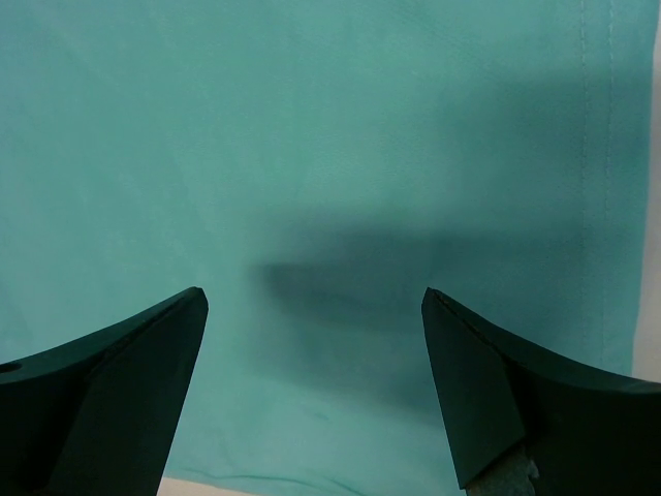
Operator: Based on this photo, what's the distance between pixel (81, 251) and pixel (319, 37)? Use mm. Tell me briefly.
Robot: Roughly 167 mm in a straight line.
Operator: Could you work out the distance between pixel (381, 24) and pixel (514, 315)? Use mm. Tell me briefly.
Robot: About 112 mm.
Operator: Which is further into the scene, pixel (81, 251) or pixel (381, 24)? Answer in a sentence.
Robot: Pixel (81, 251) is the farther one.
Operator: What's the camera depth reading for pixel (128, 107)? Use mm. Answer in a sentence.
Robot: It's roughly 169 mm from the lens.
Operator: What's the range from the camera to pixel (319, 37)? Use mm. Answer in a sentence.
Robot: The camera is 134 mm from pixel (319, 37).
